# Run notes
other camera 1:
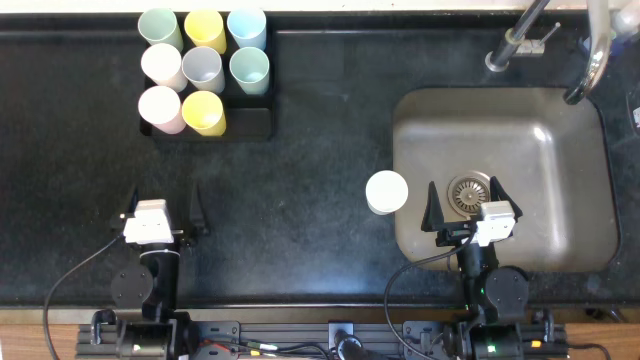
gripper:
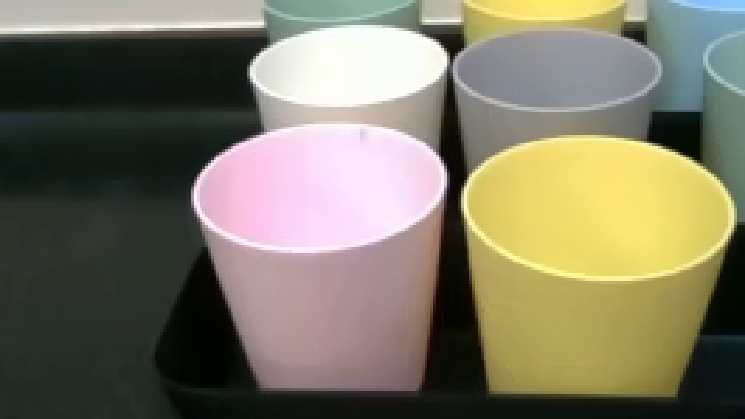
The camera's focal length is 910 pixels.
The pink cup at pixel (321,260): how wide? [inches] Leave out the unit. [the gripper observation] 2.7
